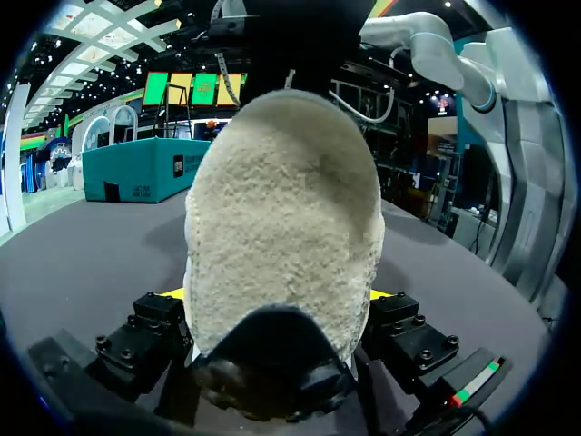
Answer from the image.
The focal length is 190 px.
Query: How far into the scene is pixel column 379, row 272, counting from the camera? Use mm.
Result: 181 millimeters
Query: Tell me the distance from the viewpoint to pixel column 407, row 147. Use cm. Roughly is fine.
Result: 215 centimeters
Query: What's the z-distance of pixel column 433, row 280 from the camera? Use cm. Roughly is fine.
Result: 16 centimeters
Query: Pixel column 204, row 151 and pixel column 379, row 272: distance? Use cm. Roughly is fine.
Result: 62 centimeters
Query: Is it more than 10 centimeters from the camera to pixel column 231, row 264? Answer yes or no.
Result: No
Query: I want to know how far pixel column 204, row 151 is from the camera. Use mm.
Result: 589 millimeters
